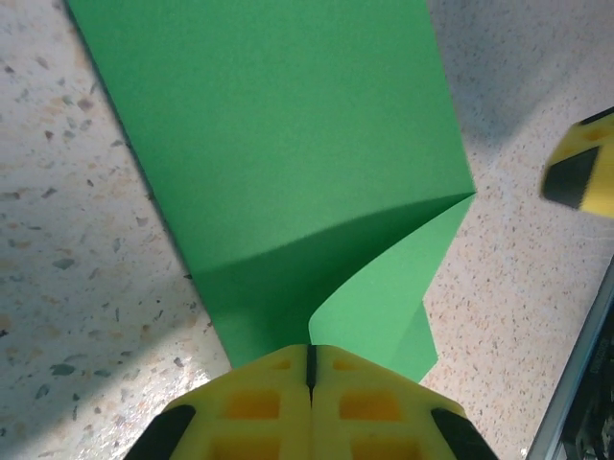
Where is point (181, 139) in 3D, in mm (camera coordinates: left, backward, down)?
(35, -105, -26)

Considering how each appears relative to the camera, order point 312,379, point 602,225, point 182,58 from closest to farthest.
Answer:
point 312,379, point 182,58, point 602,225

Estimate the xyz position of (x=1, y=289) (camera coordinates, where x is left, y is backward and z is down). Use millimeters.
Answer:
(70, -85, 14)

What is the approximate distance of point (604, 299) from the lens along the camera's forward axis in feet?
1.237

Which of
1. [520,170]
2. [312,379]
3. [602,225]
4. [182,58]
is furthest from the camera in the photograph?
[602,225]

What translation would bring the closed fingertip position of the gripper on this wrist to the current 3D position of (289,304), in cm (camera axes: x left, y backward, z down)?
(0.7, -2.9, -1.0)

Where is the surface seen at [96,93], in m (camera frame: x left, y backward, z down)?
(0.055, -0.096, -0.036)

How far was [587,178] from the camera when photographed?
0.515 ft

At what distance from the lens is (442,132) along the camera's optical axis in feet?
0.418

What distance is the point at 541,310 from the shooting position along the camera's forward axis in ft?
0.922

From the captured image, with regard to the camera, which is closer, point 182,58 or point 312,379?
point 312,379

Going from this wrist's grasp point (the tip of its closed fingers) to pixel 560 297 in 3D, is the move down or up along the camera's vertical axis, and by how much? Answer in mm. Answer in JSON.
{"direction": "down", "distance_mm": 22}

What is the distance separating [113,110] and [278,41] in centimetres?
5.1

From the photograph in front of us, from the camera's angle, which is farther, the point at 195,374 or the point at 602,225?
the point at 602,225

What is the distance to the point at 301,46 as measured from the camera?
0.113 metres

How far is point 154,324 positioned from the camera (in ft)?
0.348

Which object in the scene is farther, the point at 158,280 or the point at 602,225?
the point at 602,225

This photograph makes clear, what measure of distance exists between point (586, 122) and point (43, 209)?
0.212 meters

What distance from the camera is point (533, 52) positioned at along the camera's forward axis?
269mm

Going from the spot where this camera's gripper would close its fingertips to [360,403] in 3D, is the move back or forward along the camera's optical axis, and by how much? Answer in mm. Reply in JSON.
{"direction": "back", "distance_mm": 22}

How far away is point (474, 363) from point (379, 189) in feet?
0.502

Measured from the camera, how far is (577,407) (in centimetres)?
32.3

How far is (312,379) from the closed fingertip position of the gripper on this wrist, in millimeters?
22

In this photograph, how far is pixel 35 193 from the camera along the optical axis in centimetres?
8.8

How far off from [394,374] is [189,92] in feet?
0.293

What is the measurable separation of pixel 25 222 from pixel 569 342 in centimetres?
38.9
